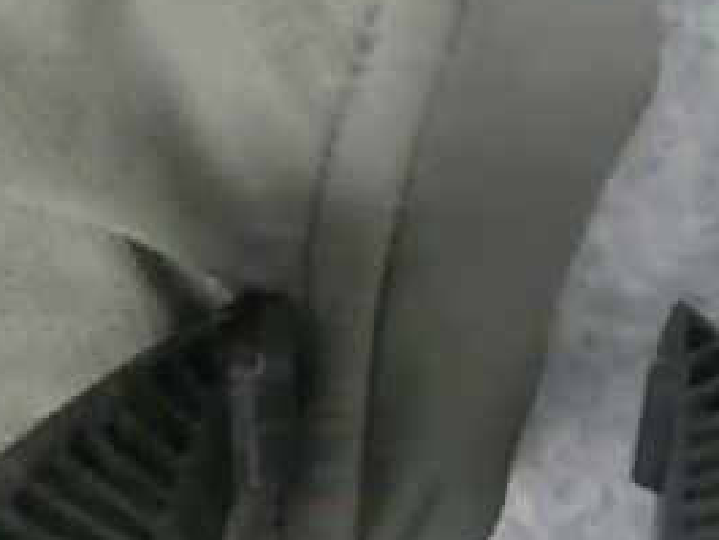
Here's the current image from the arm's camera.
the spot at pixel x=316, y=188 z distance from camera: 11.7 cm
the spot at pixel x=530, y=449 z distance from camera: 13.5 cm
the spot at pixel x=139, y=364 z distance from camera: 11.1 cm
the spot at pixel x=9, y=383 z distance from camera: 12.2 cm
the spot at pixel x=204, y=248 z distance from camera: 11.9 cm
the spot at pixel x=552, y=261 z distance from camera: 12.4 cm
